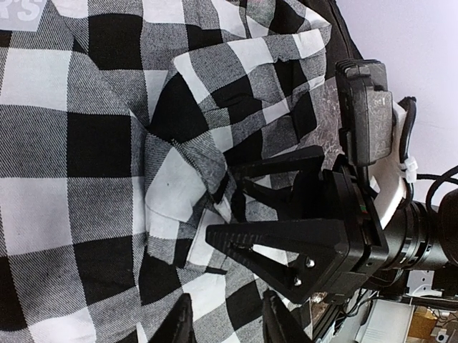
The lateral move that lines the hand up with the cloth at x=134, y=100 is 6.0 cm left.
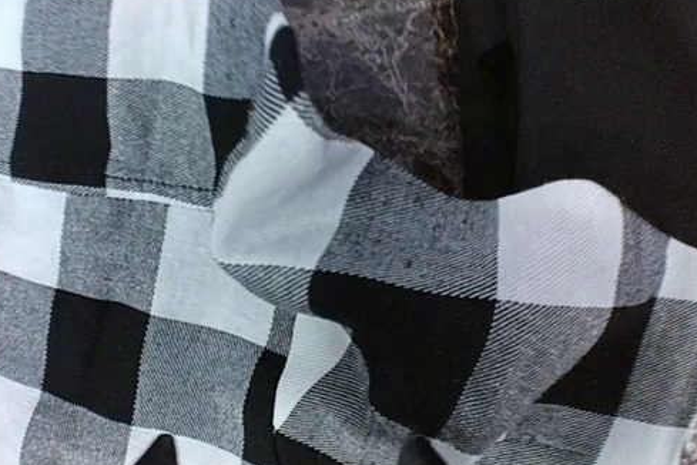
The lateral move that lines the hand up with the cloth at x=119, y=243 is 5.6 cm left.
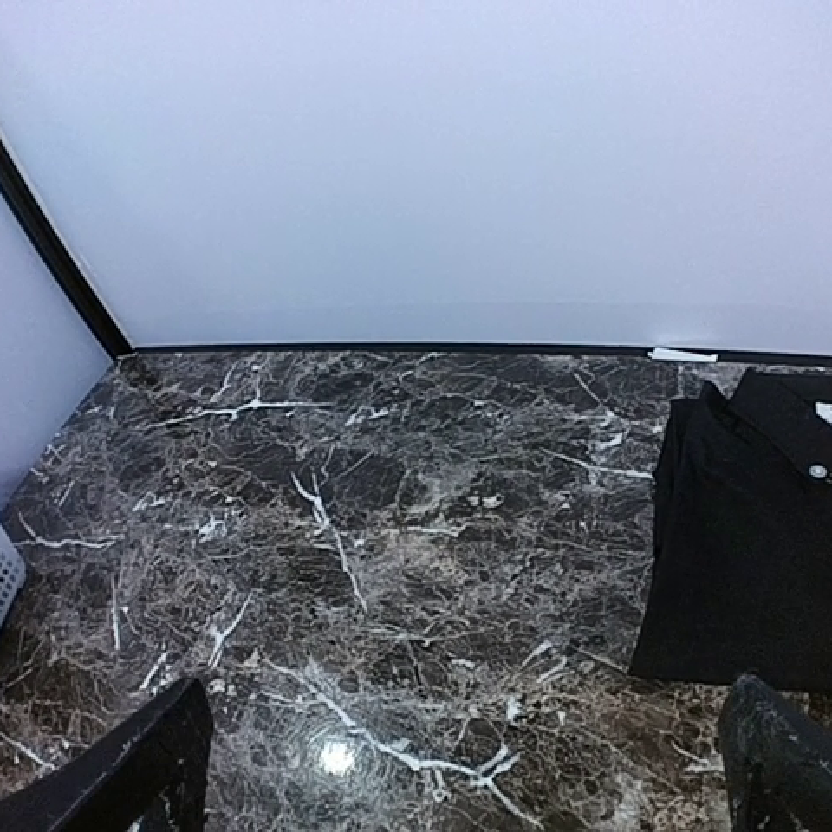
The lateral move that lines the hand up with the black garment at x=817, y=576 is 20.6 cm right.
